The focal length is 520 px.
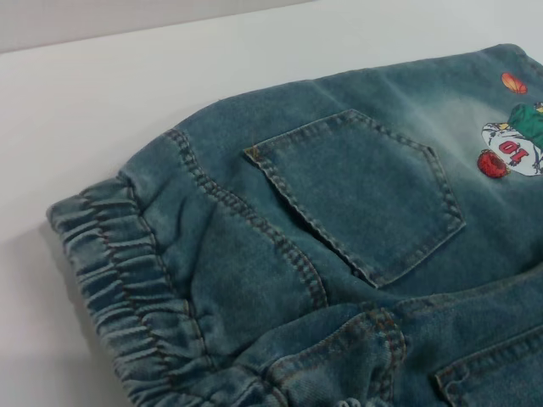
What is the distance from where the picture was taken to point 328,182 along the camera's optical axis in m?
0.375

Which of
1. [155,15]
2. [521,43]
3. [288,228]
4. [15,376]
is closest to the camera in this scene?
[15,376]

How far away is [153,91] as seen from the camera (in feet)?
1.267

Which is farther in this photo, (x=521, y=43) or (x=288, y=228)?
(x=521, y=43)

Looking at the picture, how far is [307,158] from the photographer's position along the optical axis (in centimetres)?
38.1

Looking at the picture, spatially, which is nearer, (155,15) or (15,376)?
(15,376)

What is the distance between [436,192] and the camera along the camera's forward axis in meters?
0.401

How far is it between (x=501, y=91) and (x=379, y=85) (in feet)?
0.523

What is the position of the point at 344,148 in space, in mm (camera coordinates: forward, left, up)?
(402, -61, 44)

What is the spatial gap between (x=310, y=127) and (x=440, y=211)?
11.7 centimetres

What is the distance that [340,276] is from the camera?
30.4 cm

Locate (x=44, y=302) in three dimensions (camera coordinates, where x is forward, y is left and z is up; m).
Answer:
(0.275, 0.117, -0.051)

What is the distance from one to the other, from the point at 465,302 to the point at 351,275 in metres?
0.074

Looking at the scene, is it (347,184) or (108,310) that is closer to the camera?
(108,310)

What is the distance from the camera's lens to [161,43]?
0.420m

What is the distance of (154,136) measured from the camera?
361 mm

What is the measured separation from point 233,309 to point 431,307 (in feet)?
0.393

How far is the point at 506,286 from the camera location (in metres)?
0.342

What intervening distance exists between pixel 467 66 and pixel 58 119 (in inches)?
16.08

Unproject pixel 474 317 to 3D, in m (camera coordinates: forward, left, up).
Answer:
(0.318, -0.127, -0.069)

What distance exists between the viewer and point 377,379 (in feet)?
0.903

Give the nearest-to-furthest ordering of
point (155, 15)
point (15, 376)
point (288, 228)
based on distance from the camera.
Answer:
point (15, 376), point (288, 228), point (155, 15)

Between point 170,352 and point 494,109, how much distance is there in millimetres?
403
